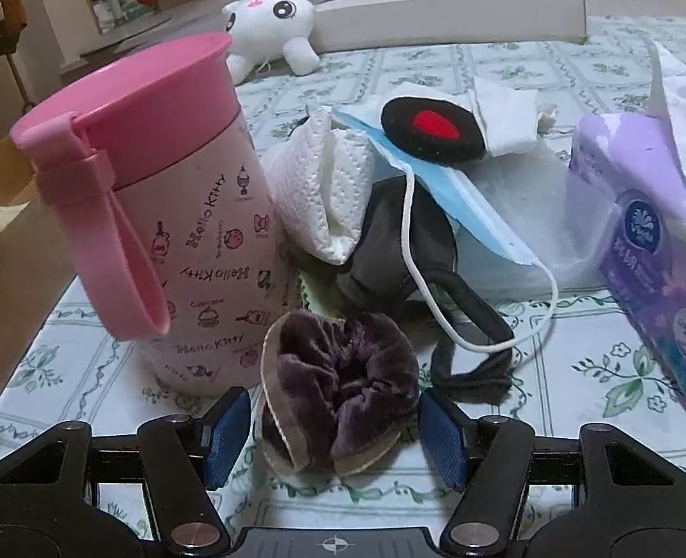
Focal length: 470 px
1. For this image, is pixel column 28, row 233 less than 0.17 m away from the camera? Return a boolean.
False
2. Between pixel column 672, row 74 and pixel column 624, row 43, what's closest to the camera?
pixel column 672, row 74
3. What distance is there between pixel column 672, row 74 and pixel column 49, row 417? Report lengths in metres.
0.337
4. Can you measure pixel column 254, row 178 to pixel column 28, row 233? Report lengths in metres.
0.181
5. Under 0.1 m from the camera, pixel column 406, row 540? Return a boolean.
True
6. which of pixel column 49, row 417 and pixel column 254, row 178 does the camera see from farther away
pixel column 49, row 417
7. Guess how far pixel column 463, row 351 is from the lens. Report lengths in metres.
0.192
